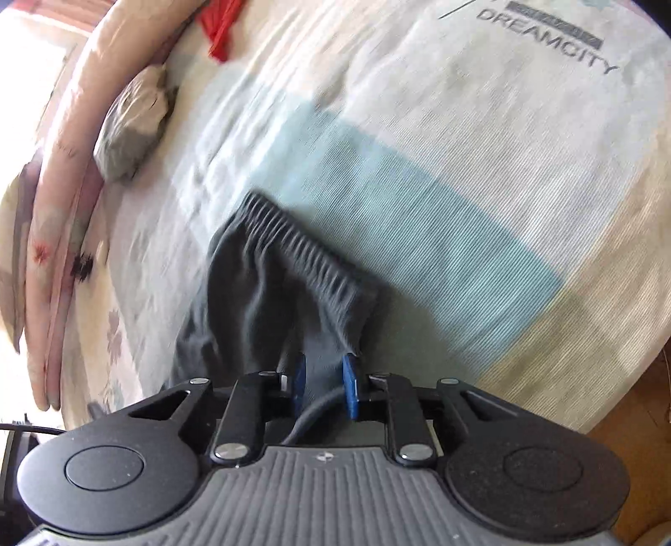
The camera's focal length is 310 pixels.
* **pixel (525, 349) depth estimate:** 0.128 m
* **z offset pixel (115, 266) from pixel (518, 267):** 0.349 m
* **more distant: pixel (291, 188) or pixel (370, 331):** Pixel (291, 188)
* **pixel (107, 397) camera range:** 0.491 m
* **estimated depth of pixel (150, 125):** 0.400 m
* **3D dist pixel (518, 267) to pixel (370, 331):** 0.085 m
